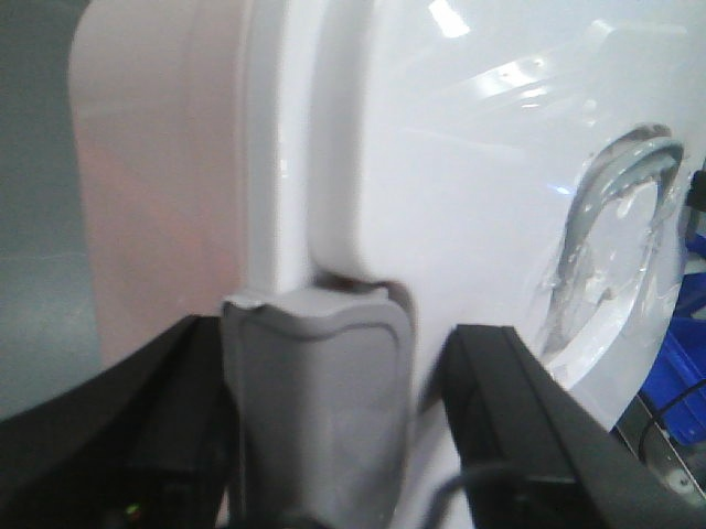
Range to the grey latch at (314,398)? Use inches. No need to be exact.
approx. 3 in
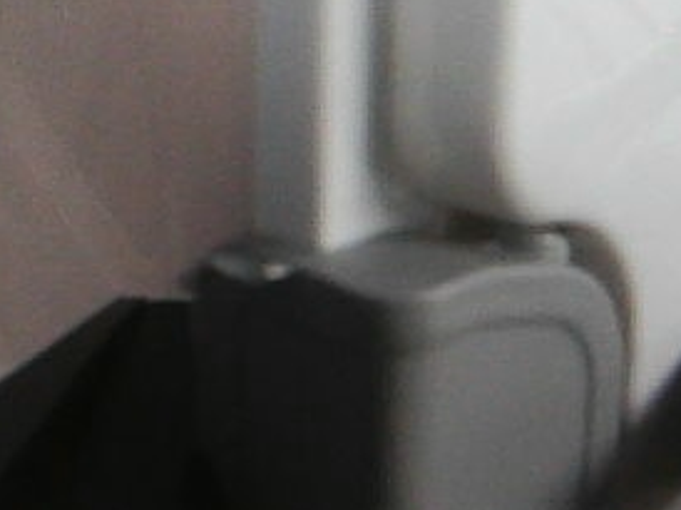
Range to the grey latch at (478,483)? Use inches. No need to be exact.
approx. 4 in
